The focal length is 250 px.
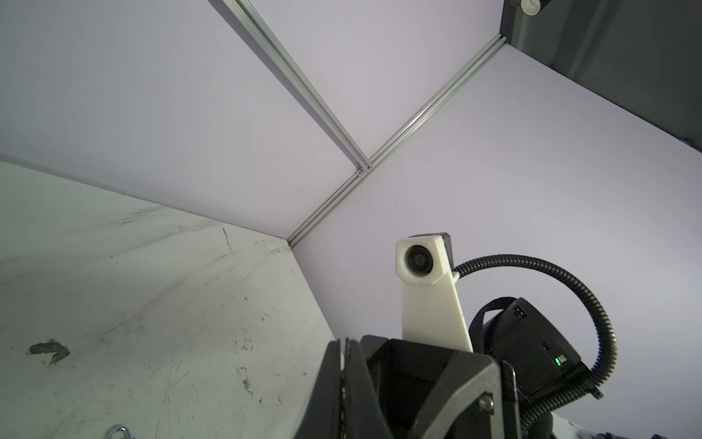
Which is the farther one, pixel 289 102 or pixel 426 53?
pixel 426 53

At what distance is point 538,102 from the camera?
693 mm

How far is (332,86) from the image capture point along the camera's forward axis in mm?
566

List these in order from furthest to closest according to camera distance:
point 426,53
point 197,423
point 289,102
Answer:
point 426,53 > point 289,102 > point 197,423

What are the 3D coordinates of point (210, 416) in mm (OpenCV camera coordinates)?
(-190, 265, 349)

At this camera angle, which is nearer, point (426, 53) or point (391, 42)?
point (391, 42)

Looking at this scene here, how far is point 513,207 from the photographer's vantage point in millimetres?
669

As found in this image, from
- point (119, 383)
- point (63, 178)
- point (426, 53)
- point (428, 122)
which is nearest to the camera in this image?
point (119, 383)

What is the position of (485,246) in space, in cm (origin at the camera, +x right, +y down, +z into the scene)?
(38.7, 7.8, 68.0)

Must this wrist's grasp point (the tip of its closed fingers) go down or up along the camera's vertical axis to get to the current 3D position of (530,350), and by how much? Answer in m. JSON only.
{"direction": "down", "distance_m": 0.049}

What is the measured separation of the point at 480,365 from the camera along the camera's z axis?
0.135 meters

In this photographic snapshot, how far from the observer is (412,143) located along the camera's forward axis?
2.698ft

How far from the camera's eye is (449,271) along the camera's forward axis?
173 mm

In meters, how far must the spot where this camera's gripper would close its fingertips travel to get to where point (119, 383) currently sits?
0.363

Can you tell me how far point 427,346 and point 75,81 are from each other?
545mm

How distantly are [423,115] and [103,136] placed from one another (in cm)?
79.0

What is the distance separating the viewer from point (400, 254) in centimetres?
19.2

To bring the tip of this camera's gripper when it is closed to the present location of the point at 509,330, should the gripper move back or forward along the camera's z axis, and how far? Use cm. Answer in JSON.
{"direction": "forward", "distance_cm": 11.4}

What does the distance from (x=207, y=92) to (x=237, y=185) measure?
23.0 cm

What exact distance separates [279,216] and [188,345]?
0.464 m

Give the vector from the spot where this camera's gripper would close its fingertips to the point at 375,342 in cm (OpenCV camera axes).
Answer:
(2.2, 3.1, 7.9)

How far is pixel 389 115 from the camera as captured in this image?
74.0 centimetres

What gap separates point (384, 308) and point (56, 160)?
771mm

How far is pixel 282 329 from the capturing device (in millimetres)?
580

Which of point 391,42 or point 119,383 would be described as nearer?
point 119,383

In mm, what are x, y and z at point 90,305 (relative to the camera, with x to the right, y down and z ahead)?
(-332, 109, 322)

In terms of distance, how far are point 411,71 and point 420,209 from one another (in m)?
0.366
